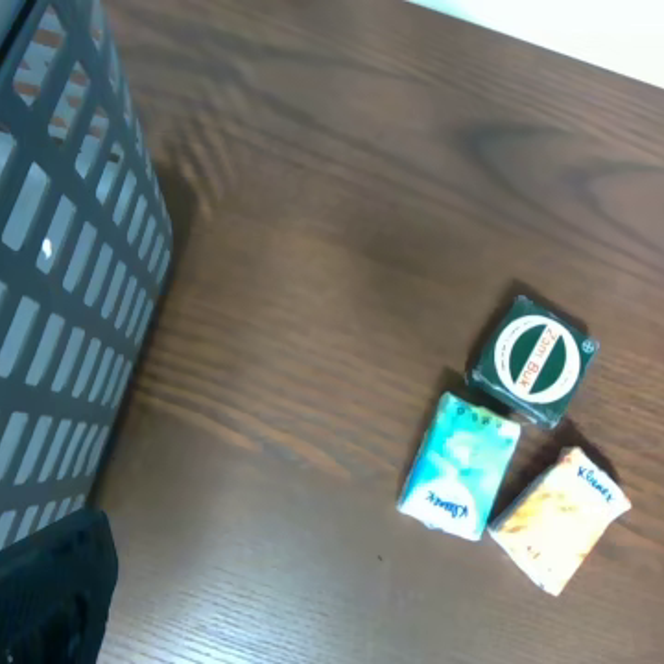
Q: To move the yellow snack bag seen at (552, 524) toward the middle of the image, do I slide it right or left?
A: left
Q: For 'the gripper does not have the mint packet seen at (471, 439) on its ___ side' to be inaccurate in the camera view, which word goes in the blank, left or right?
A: right
